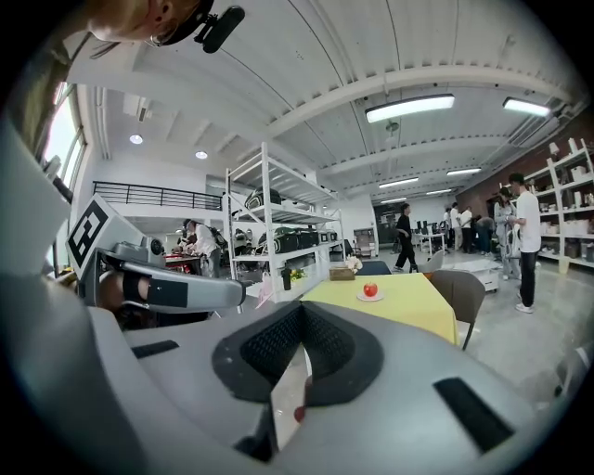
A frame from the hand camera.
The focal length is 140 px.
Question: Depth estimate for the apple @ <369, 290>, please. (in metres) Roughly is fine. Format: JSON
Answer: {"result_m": 0.7}

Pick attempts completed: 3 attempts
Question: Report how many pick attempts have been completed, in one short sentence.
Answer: 3 attempts have been completed.

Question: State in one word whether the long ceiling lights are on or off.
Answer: On

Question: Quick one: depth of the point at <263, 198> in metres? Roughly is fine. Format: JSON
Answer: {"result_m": 1.3}

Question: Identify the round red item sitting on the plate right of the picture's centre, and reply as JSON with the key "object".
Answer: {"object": "apple"}

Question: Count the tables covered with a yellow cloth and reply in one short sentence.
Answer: There is one table covered with a yellow cloth.

